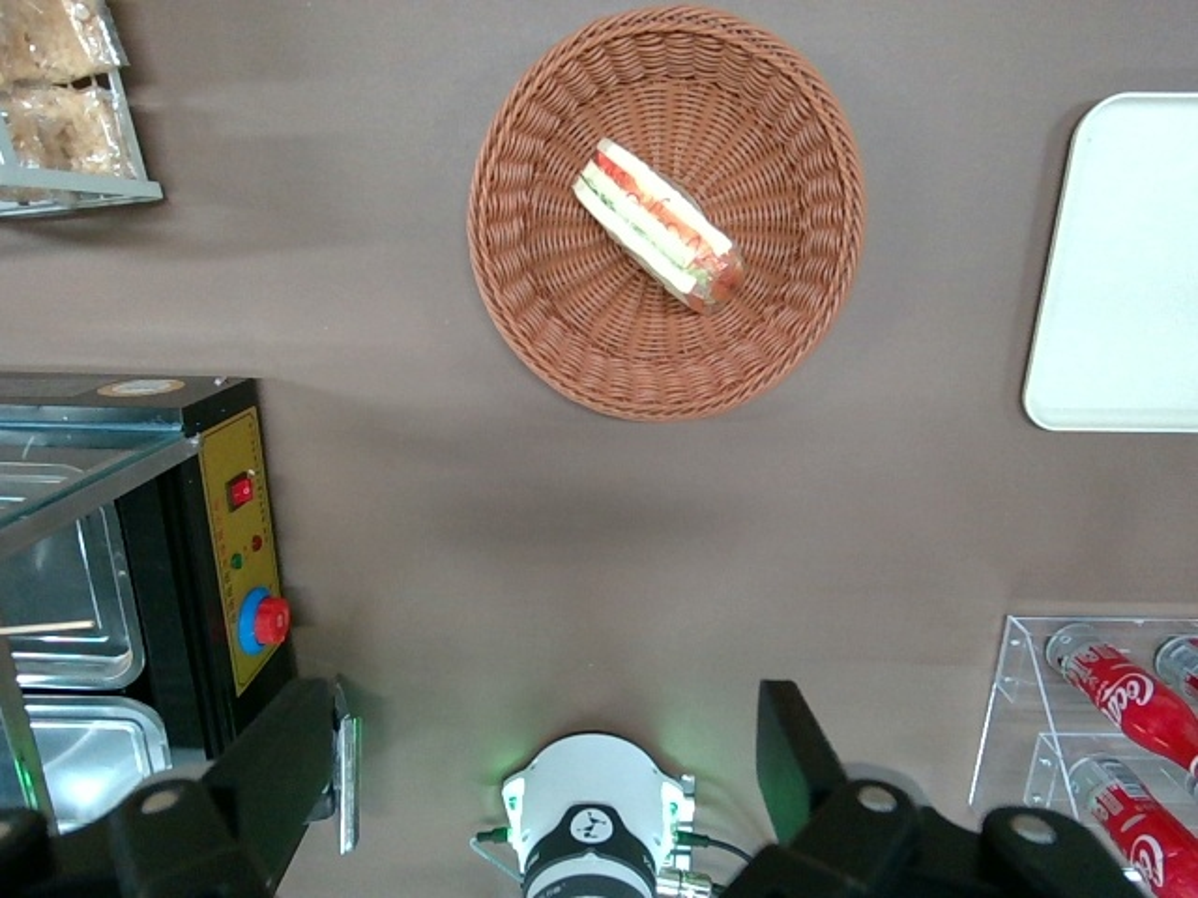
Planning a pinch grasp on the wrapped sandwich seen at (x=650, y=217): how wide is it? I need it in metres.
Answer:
0.053 meters.
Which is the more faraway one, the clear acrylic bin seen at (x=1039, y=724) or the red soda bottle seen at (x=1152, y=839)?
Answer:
The clear acrylic bin.
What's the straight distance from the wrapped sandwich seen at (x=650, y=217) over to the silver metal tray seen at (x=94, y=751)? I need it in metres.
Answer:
0.643 meters.
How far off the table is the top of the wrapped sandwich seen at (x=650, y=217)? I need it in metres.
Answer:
0.129 meters.
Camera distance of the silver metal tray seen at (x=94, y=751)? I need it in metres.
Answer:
0.623 meters.
